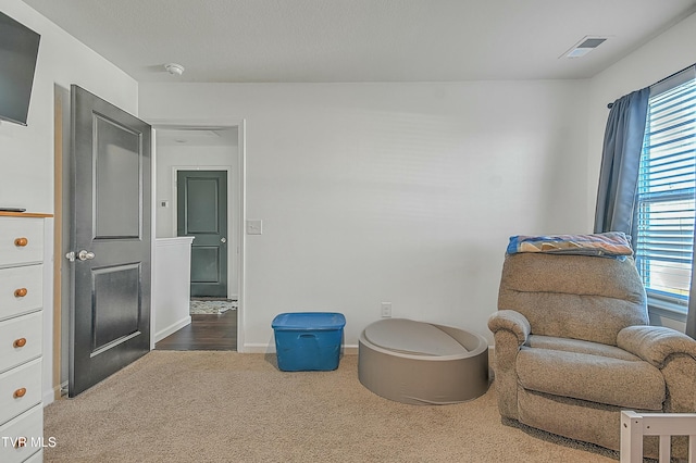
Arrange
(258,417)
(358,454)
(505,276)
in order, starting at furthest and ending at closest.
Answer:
(505,276), (258,417), (358,454)

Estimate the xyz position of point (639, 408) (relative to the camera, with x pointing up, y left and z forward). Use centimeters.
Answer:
(-82, -136, 169)

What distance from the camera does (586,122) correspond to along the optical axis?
319cm

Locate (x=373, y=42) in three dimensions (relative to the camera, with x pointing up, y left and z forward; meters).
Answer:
(1.31, -0.18, 2.52)

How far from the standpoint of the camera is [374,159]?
10.6 ft

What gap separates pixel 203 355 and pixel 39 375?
159 cm

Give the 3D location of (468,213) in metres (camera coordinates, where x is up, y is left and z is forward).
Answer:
(0.16, -1.07, 3.22)

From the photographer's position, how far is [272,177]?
10.6ft

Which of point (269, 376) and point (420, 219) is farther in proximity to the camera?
point (420, 219)

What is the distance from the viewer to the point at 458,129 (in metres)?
3.21

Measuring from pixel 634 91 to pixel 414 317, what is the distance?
2.37 m

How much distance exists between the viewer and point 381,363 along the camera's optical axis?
2387 millimetres

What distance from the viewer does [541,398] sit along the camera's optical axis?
6.08ft

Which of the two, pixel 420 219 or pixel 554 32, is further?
pixel 420 219

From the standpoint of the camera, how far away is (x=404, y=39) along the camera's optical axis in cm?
248

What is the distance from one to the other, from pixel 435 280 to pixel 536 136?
1.56m

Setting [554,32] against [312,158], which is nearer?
[554,32]

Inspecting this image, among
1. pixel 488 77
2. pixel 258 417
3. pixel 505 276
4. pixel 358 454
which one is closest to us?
pixel 358 454

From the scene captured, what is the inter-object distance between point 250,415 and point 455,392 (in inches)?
49.4

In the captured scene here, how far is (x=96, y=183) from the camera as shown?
2.50 m

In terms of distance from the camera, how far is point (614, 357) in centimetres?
190

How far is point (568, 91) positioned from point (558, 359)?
96.9 inches

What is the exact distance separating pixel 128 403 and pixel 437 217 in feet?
8.71
